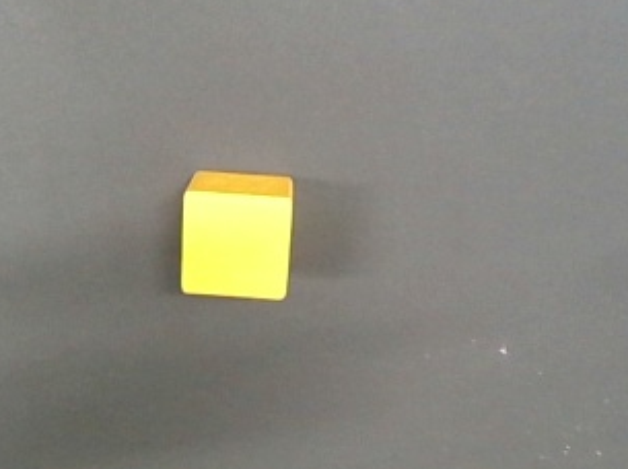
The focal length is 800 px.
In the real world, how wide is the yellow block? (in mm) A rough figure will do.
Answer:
48 mm
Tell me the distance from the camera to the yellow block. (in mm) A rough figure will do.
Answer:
366 mm
